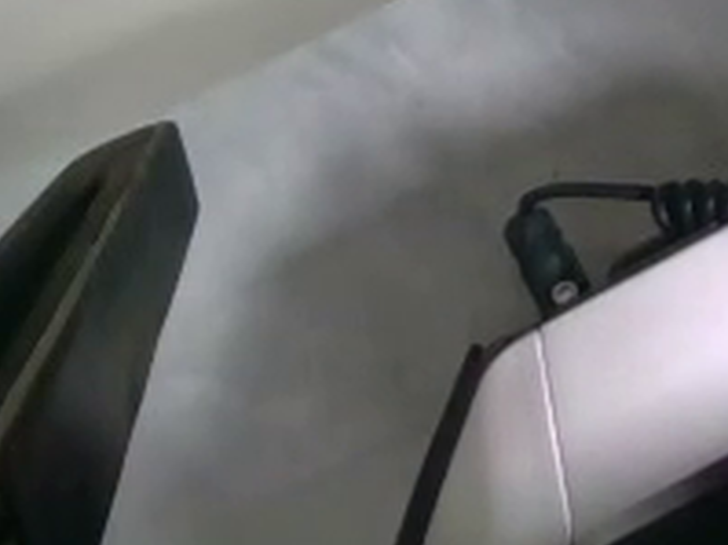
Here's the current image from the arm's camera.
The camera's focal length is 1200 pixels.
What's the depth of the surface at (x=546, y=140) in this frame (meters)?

0.737

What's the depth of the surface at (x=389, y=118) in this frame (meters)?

0.743

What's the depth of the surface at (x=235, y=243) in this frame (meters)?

0.750

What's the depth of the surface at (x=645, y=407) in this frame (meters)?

0.505

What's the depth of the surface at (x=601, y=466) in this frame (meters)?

0.508

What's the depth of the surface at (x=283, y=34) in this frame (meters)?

0.597

